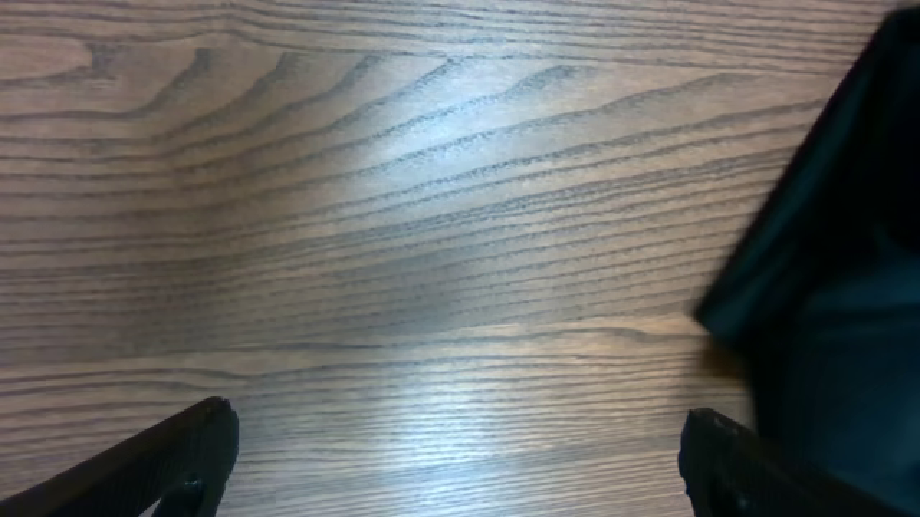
Question: L/R offset to the black garment @ [810, 306] from the tips? [millimeters] Roughly is fine. Return JSON. Use signs: + is left.
Answer: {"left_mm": -191}

Question: Along the direction of approach, how far does the black garment @ [810, 306] lie ahead of the tips? [millimeters] Roughly is fine. Return JSON.
Answer: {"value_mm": 145}

